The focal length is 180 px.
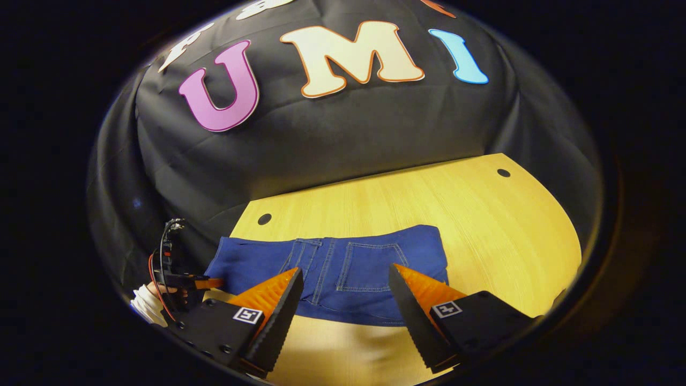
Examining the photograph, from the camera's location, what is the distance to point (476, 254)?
0.913 feet

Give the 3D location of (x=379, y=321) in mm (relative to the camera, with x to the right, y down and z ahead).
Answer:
(60, 239, 215)

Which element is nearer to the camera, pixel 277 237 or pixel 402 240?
pixel 402 240

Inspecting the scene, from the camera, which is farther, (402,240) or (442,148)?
(442,148)

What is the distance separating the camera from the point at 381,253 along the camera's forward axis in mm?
319

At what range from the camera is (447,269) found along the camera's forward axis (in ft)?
0.92

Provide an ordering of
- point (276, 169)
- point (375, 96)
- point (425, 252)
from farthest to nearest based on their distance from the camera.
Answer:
point (276, 169) → point (375, 96) → point (425, 252)

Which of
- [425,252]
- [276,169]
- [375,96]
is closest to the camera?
[425,252]

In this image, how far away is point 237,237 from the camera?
0.55 metres

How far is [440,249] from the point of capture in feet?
0.94

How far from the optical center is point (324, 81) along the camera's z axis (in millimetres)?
380

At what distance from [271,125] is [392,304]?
59.7 centimetres

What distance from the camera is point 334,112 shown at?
45.3 cm

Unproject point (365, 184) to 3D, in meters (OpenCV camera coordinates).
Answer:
(0.078, -0.051, 0.605)

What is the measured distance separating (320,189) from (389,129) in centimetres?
35.8

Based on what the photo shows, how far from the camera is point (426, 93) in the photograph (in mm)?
407

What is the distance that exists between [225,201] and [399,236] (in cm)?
72.7

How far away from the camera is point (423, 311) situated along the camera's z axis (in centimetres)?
7.1

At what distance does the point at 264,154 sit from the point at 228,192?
0.924 feet

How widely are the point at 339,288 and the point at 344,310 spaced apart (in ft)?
0.17

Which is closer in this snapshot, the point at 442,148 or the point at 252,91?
the point at 252,91

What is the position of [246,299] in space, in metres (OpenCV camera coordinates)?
(-0.066, 0.079, 0.083)

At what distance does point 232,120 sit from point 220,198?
1.325 ft
